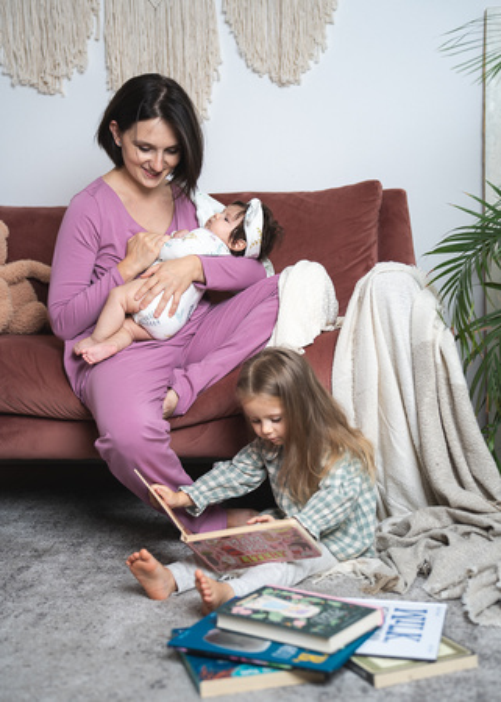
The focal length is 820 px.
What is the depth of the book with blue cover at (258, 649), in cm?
123.3
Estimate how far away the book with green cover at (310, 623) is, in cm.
127.5
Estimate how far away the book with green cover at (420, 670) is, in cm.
123.1
